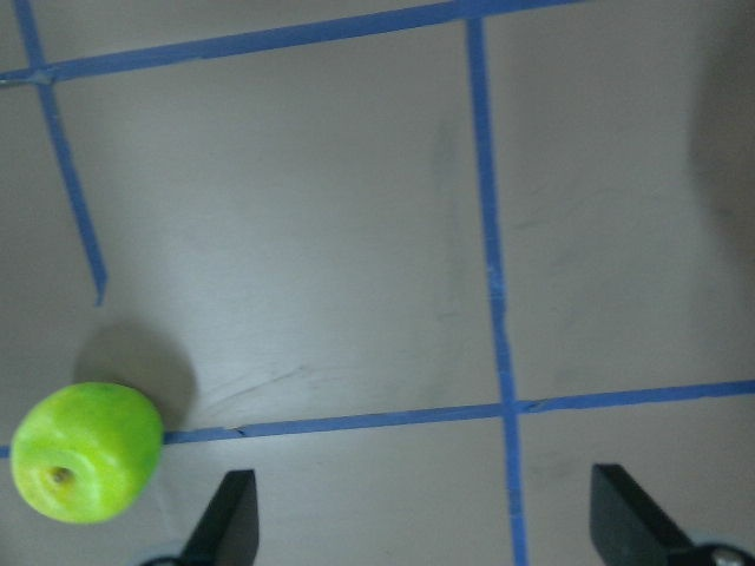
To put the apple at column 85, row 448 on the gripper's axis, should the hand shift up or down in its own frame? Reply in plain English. You'd move down.
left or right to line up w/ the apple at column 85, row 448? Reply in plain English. From what I can see, left.
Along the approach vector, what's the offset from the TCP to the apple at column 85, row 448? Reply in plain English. Approximately 141 mm.
